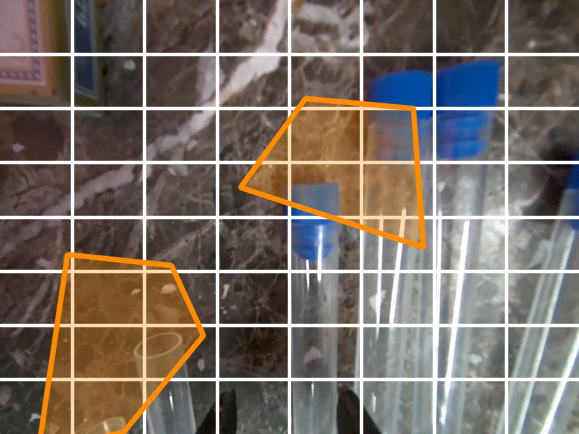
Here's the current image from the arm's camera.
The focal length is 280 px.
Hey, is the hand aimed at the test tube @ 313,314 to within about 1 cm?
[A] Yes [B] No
[B] No
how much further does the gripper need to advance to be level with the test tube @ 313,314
1.4 cm
